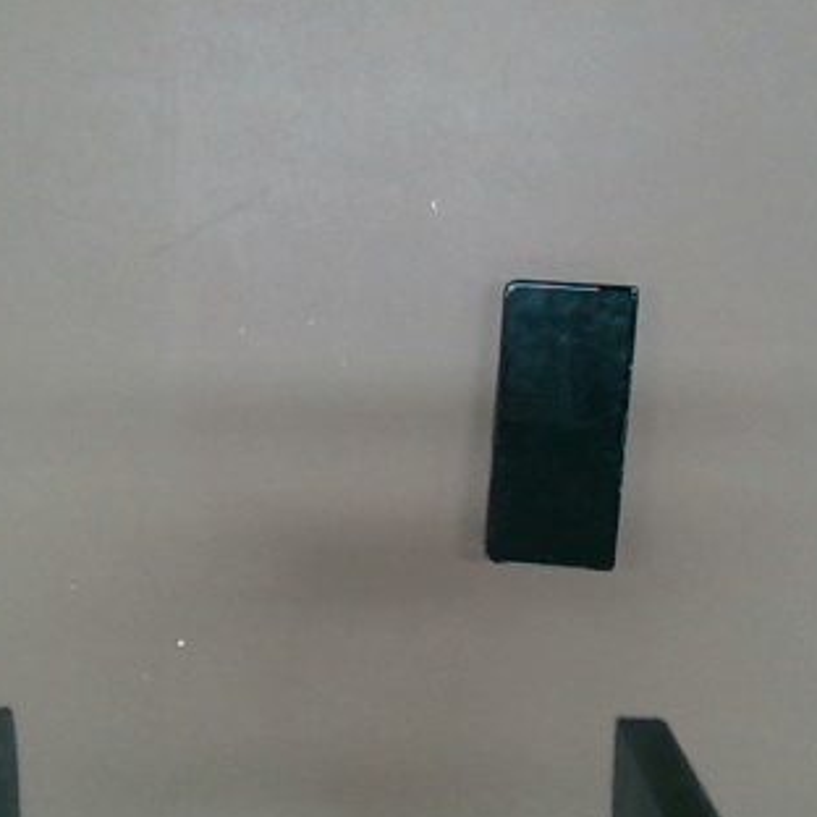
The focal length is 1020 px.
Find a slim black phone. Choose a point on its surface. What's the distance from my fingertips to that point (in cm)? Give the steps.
Where the fingertips would meet: pixel (324, 739), depth: about 16.4 cm
Slim black phone: pixel (569, 333), depth: about 54.9 cm
Ahead = object depth - fingertip depth = 54.9 - 16.4 = 38.5 cm
Right of the fingertips: about 10.7 cm
Down from the fingertips: about -8.0 cm
Distance = sqrt(ahead^2 + right^2 + down^2) = sqrt(38.5^2 + 10.7^2 + (-8.0)^2) = 40.8 cm
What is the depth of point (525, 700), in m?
0.583
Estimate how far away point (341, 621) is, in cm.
57.7
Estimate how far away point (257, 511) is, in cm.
56.9
